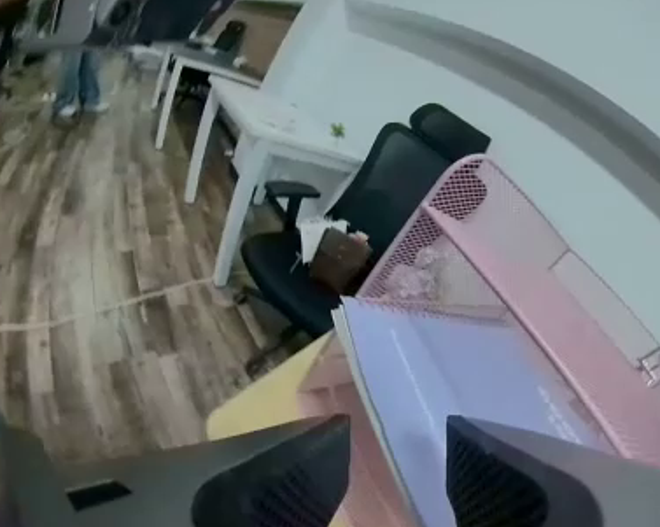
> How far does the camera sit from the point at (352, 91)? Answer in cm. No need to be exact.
~143 centimetres
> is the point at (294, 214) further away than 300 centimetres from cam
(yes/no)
no
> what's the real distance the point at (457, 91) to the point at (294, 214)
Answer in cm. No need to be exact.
~90 centimetres
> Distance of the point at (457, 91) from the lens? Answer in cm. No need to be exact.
~98 centimetres
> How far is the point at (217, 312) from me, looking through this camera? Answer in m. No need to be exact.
~1.22 metres
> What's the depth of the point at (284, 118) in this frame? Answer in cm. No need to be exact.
~116 centimetres
